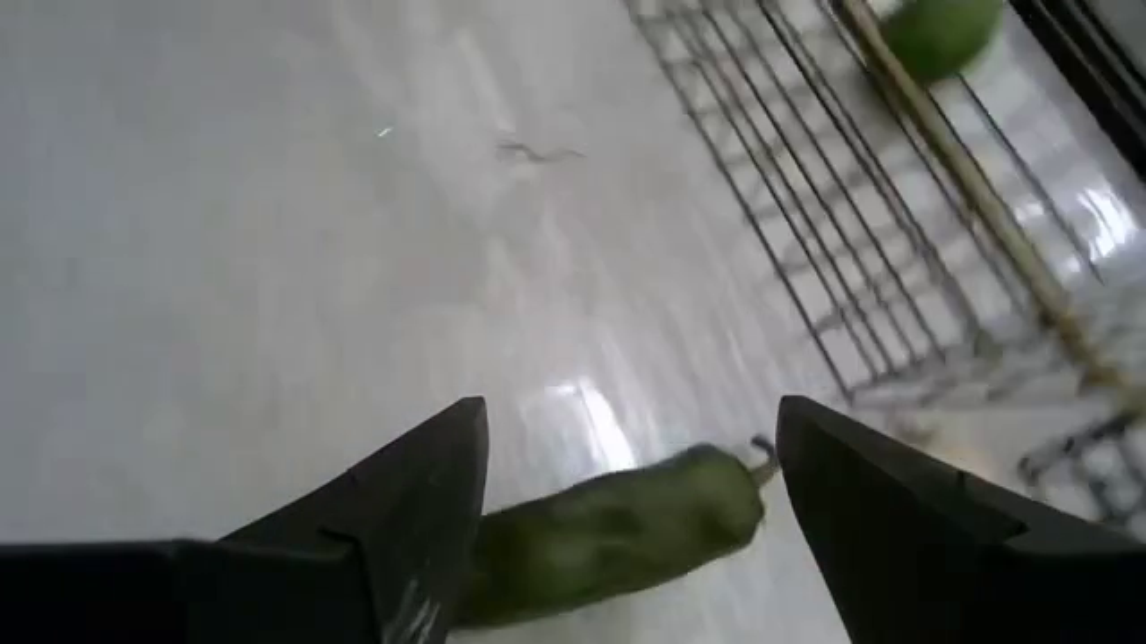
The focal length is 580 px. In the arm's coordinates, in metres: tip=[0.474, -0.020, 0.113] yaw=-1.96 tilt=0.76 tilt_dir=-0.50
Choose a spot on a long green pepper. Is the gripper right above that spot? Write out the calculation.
Long green pepper: at (618, 519)
Spot straight below the gripper: (580, 484)
Offset right in the image: about 0.011 m
Offset up in the image: about -0.012 m
Image right, in the arm's axes = (cos(yaw), sin(yaw)) = (cos(-1.96), sin(-1.96)) = (-0.379, -0.925)
Image up, in the arm's axes = (-sin(yaw), cos(yaw)) = (0.925, -0.379)
Move = offset right * image right + offset up * image up = 0.011 * (-0.379, -0.925) + (-0.012) * (0.925, -0.379) = (-0.015, -0.006) m
New position = tip + move = (0.474, -0.020) + (-0.015, -0.006) = (0.459, -0.026) m
Distance to move = sqrt((-0.015)^2 + (-0.006)^2) = 0.016 m
Lined up (within 0.02 m)? 0.016 < 0.02, so yes
